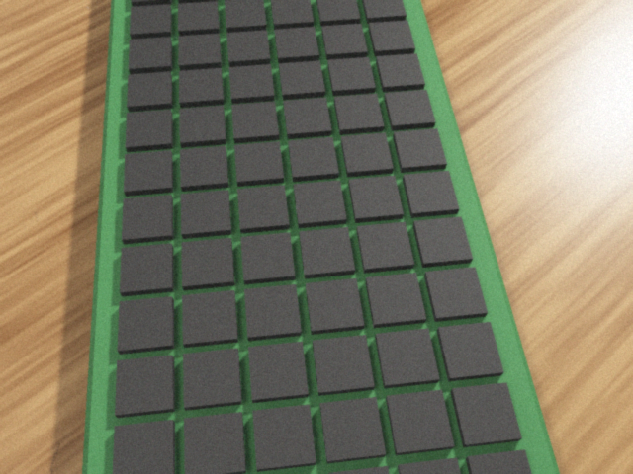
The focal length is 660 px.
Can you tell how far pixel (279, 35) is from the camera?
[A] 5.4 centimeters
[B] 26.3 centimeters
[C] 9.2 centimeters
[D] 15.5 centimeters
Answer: B
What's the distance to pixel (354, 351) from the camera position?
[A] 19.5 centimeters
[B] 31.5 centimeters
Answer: A
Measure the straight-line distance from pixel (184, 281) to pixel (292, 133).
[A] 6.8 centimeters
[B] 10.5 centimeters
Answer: A
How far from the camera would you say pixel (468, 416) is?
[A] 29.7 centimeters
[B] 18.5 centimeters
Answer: B
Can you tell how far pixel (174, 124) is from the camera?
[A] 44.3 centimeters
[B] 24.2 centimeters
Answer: B
